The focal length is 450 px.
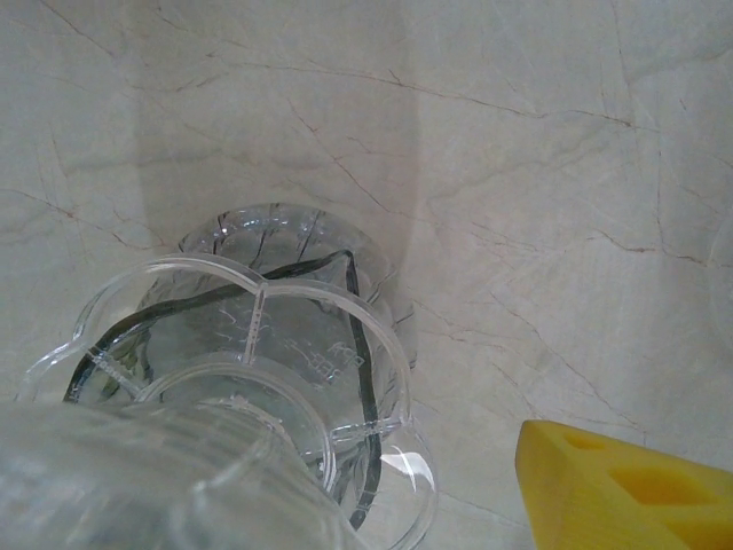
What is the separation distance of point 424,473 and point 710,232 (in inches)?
6.65

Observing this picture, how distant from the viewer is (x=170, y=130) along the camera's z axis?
0.599 ft

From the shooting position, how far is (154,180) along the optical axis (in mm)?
187

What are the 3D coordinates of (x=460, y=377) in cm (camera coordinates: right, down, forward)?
(4.6, 4.6, 20.7)

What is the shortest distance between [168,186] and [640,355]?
223mm

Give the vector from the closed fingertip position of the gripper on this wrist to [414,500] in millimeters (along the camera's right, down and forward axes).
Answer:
(24, 74, 126)

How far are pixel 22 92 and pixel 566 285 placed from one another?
24.1cm

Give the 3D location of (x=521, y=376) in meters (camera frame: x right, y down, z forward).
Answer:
(0.074, 0.046, 0.207)

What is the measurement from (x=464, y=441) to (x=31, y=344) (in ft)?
0.667

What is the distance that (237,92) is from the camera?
18.0 cm

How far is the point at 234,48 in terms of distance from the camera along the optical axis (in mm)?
177

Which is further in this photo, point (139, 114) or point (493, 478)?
point (493, 478)

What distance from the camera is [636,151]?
0.187 meters

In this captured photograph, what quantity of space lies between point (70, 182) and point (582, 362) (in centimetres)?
23.8

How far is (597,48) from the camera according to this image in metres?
0.179

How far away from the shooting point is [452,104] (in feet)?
0.599

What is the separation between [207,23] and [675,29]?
0.608ft

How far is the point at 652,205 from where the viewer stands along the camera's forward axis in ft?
0.630

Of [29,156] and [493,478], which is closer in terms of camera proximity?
[29,156]

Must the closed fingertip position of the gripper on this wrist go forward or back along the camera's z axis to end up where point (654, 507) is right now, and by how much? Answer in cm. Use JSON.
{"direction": "back", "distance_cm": 3.2}

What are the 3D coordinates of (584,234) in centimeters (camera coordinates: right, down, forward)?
(9.7, -1.8, 19.4)

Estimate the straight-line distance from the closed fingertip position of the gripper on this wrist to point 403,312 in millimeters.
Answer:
110

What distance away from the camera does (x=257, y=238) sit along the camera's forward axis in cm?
19.1

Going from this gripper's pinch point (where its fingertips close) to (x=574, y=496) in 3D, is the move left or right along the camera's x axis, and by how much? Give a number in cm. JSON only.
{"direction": "right", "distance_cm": 3.2}
